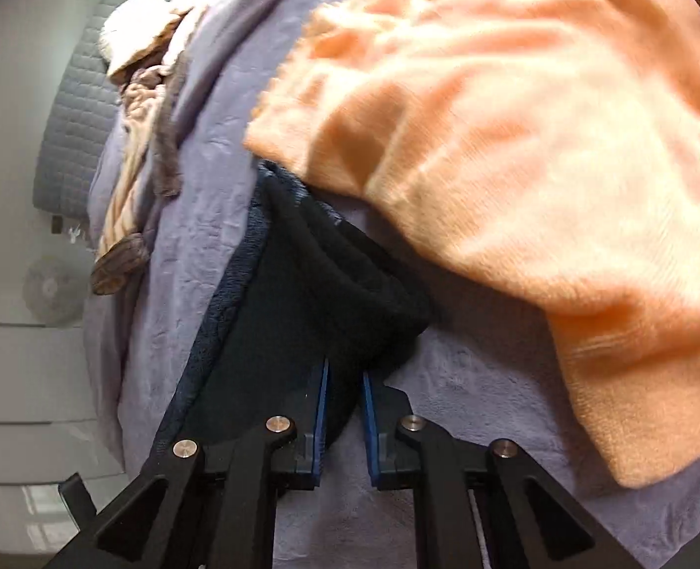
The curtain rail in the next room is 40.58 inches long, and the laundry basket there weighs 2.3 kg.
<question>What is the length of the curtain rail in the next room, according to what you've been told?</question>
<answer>The curtain rail in the next room is 40.58 inches long.</answer>
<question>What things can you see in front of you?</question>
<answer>Orange cloth, dark cloth, striped item, purple-grey bedding, fan</answer>
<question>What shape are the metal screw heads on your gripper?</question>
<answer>Round</answer>
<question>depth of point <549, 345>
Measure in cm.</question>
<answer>It's roughly 8.8 cm from the lens.</answer>
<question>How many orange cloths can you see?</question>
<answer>There is one orange cloth.</answer>
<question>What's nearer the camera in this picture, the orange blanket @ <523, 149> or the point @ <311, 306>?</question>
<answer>The orange blanket, I think.</answer>
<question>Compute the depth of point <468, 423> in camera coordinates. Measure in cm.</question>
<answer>Around 10.1 cm.</answer>
